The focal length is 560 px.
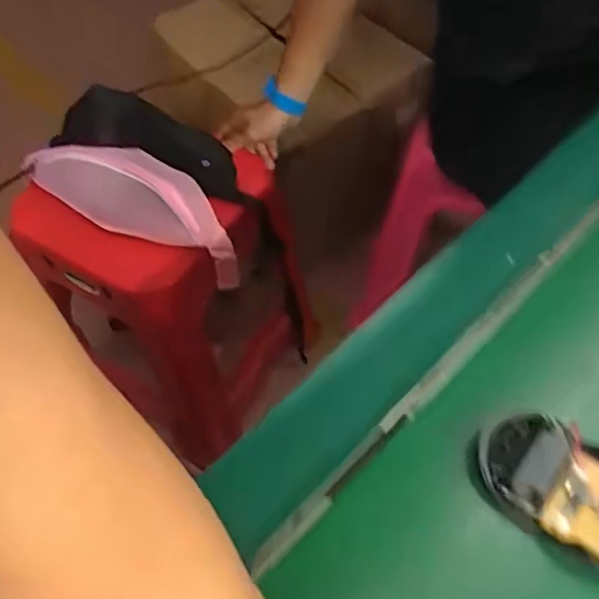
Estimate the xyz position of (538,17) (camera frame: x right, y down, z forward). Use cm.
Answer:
(38.7, -45.6, 91.1)

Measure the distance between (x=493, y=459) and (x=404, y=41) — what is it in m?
1.069

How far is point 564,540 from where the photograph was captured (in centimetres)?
27.4

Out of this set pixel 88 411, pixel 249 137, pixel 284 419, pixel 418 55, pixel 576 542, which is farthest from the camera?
pixel 418 55

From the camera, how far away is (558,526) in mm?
274

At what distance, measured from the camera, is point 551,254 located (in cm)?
37.6

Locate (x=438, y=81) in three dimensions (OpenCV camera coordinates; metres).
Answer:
(0.300, -0.470, 1.218)

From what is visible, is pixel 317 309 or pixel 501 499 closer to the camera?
pixel 501 499

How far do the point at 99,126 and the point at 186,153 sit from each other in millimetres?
139

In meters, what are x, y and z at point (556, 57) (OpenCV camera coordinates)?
(0.457, -0.430, 1.001)

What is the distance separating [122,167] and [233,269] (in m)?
0.194

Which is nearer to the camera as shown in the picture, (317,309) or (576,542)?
(576,542)

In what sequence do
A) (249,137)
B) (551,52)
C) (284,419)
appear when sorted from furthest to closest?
(551,52) > (249,137) > (284,419)

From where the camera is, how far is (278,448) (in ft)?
1.073

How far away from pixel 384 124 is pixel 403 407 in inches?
28.70

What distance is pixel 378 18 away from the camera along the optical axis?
44.47 inches

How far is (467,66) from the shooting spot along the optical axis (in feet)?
3.826

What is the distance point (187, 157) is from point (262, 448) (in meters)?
0.559

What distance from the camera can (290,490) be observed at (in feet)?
1.081

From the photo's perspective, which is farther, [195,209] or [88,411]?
[195,209]

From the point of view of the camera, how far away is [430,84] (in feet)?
4.020

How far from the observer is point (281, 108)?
78.9 centimetres

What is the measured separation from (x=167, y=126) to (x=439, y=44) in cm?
61.0
